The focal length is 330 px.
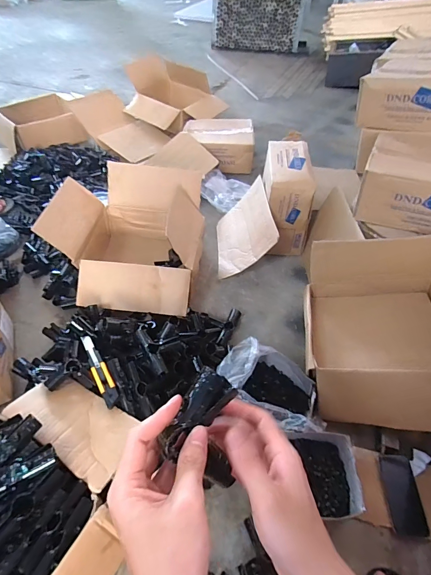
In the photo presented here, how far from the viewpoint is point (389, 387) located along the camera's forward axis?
0.789 meters

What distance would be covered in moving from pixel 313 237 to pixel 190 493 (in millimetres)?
1058

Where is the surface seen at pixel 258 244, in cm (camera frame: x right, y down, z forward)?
(13.8, -13.7, 106.8)

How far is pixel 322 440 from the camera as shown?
710mm

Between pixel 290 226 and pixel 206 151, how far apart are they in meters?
0.551

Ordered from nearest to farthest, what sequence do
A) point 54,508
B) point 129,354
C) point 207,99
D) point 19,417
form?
point 54,508
point 19,417
point 129,354
point 207,99

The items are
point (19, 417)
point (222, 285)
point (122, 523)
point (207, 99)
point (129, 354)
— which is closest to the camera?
point (122, 523)

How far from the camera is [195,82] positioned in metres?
1.960

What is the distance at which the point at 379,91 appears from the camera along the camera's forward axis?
100.1 cm

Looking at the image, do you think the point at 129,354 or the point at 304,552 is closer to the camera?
the point at 304,552

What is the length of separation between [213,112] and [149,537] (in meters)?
1.953

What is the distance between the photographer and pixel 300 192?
1.028 m

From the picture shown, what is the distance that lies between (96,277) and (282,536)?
0.809 meters

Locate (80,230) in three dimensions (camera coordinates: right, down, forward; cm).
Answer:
(-40.2, -16.8, 99.6)

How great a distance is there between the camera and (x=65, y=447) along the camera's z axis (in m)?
0.622

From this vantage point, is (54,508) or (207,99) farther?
(207,99)

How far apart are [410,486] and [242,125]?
63.91 inches

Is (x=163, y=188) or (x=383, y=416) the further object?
(x=163, y=188)

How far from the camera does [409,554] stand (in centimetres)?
64.6

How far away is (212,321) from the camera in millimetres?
976

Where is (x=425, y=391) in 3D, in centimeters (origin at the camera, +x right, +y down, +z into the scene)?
(46.6, 23.0, 74.4)

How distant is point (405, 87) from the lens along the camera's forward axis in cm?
94.7

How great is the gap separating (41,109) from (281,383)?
1.843 m
